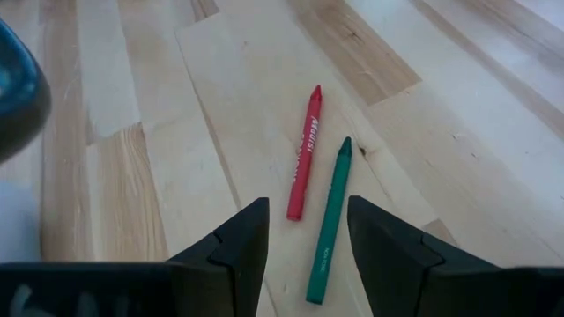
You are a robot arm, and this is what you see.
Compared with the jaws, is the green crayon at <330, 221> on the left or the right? right
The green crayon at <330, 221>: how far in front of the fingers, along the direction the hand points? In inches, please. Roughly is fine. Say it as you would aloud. one inch
